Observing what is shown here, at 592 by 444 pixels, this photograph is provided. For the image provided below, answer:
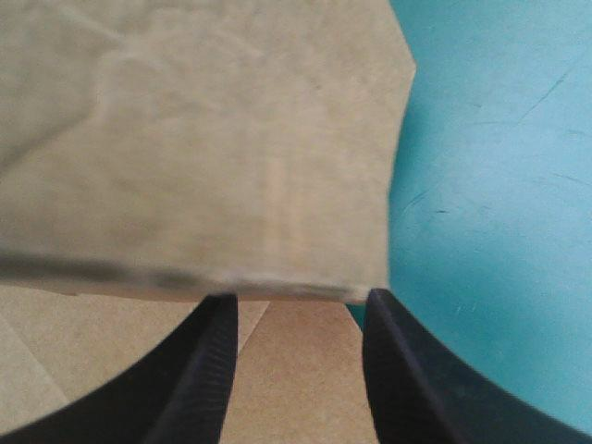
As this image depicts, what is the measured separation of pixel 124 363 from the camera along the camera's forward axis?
0.22 m

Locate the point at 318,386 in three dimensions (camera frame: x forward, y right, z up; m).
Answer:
(0.201, 0.010, -0.081)

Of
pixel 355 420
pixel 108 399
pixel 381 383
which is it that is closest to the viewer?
pixel 108 399

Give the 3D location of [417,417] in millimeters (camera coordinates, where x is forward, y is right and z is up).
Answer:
(76, 20, -36)

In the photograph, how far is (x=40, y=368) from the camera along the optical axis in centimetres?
23.1

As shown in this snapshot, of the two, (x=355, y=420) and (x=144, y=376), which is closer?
(x=144, y=376)

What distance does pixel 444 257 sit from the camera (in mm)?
224

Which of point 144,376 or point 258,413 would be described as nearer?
point 144,376

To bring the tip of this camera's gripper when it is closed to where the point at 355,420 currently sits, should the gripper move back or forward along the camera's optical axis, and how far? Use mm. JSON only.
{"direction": "forward", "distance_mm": 73}

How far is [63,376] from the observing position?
0.23 metres

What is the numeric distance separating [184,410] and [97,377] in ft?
0.57

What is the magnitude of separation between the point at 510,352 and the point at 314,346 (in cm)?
8.9

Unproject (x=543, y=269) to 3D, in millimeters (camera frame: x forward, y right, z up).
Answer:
(208, 112, -31)

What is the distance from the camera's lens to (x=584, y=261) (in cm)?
20.3

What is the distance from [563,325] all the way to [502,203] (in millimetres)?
59

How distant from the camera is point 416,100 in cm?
23.7

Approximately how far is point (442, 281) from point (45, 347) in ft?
0.65

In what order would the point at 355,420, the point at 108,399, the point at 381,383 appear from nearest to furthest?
the point at 108,399
the point at 381,383
the point at 355,420

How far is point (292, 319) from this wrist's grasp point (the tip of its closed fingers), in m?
0.09

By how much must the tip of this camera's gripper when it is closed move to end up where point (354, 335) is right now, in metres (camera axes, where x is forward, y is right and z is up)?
(0.077, 0.025, -0.027)

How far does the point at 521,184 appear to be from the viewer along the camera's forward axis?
8.47 inches

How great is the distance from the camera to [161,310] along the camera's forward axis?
0.21 meters

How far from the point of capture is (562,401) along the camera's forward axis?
0.20 metres

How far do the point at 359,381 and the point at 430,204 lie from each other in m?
0.09

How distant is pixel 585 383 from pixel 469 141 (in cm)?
11.8

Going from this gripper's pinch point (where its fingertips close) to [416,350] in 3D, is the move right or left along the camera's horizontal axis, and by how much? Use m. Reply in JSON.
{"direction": "right", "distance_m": 0.022}
